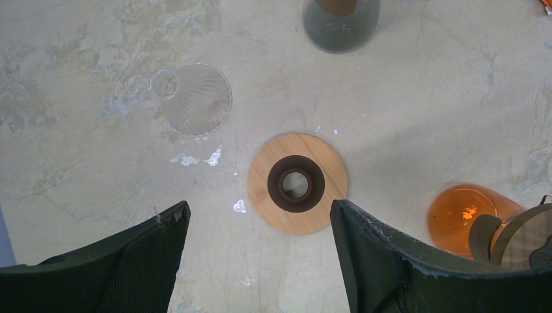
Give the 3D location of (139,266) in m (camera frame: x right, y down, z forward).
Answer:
(-0.048, 0.037, 0.095)

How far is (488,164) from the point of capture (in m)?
0.321

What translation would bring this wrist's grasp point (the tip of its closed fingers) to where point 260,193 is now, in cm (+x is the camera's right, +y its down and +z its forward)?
(-1.6, 1.7, 19.3)

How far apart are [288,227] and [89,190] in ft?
0.913

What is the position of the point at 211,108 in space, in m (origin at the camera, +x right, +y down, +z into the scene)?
(-0.089, -0.065, 0.359)

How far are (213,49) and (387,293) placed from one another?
348 millimetres

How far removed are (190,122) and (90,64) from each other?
167 mm

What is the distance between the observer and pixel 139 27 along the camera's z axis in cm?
37.1

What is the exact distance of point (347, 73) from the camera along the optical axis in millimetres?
339

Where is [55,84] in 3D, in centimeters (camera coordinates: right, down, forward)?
(-31.4, -10.4, 38.6)

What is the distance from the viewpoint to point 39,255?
391mm

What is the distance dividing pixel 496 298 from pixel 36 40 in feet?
1.789

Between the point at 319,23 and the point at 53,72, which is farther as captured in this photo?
the point at 53,72

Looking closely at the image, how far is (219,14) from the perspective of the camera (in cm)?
35.8

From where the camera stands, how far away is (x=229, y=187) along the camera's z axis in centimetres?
35.7

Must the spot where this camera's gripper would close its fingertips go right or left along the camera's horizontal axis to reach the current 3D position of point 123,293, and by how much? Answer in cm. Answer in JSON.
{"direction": "left", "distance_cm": 4.0}

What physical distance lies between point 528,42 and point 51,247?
66.0cm

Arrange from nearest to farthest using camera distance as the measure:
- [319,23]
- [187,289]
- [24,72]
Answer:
[319,23], [187,289], [24,72]

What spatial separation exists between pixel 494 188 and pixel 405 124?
0.125m

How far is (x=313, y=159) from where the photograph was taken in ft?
1.092

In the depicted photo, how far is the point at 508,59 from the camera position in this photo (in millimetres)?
318

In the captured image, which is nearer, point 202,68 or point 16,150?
point 202,68

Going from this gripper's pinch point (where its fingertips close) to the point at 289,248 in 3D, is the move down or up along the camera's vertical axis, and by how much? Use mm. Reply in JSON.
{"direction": "down", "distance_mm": 86}

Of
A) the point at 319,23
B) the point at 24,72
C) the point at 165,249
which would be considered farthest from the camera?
the point at 24,72

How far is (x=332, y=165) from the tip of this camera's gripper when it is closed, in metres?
0.196

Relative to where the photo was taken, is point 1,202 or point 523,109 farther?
point 1,202

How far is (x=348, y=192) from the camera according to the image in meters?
0.340
